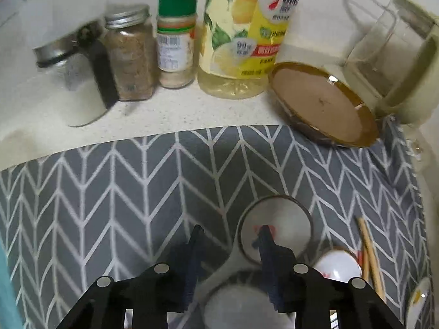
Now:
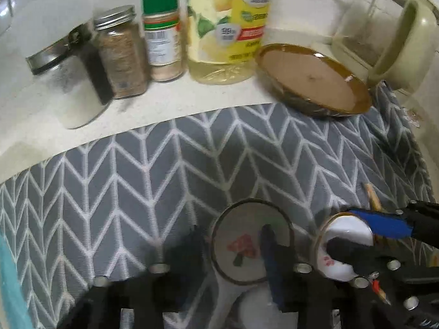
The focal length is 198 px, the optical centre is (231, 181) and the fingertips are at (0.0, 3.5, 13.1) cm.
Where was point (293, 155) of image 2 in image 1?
[293, 182]
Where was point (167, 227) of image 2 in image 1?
[161, 246]
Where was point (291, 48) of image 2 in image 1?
[304, 68]
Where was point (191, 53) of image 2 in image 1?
[202, 63]
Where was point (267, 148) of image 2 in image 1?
[268, 173]
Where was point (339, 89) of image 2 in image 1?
[346, 116]
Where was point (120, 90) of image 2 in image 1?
[125, 93]
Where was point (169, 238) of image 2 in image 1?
[163, 254]
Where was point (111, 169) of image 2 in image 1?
[109, 178]
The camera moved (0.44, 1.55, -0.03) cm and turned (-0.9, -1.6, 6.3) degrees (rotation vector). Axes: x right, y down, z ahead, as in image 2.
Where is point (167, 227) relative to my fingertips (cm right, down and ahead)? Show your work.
Same point in image 1: (161, 246)
Lens distortion: too large to triangulate
Estimated depth ≈ 12.6 cm
Right of the camera ≈ -4.4 cm
Down from the camera ≈ 3.1 cm
Offset = (right, down, depth) - fingertips = (-4.4, 3.1, 12.6) - (0.0, 3.5, 13.1) = (-4.4, -0.4, -0.5) cm
Between the fingers? maybe
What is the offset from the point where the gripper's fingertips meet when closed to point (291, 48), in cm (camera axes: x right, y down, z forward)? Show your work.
Same point in image 1: (304, 68)
Lens distortion: too large to triangulate
Estimated depth ≈ 20.6 cm
Right of the camera ≈ 7.8 cm
Down from the camera ≈ -17.3 cm
Offset = (right, down, depth) - fingertips = (7.8, -17.3, 20.6) - (0.0, 3.5, 13.1) = (7.8, -20.8, 7.5) cm
Between the fingers? no
